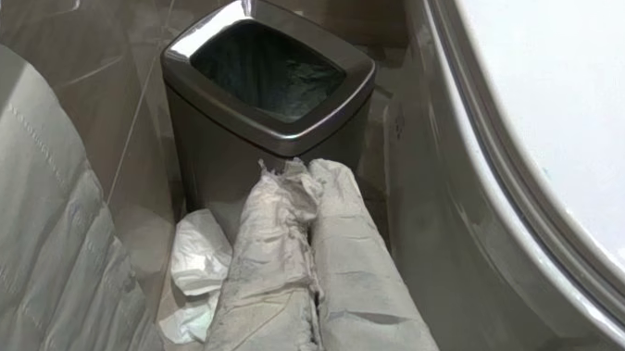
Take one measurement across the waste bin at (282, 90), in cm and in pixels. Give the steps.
Real span ≈ 25.4 cm
Endpoints: (178, 152), (355, 48)
Apparent span = √((355 − 178)² + (152 − 48)²) = 205 px
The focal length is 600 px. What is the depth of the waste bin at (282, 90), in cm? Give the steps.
Distance from the camera = focal length × real span / apparent span = 600 × 25.4 / 205 = 74.3 cm
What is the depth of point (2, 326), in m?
0.23
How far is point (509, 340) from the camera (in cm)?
54.5
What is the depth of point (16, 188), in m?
0.23
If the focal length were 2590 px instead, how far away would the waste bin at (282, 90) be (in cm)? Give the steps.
Distance from the camera = focal length × real span / apparent span = 2590 × 25.4 / 205 = 320.9 cm
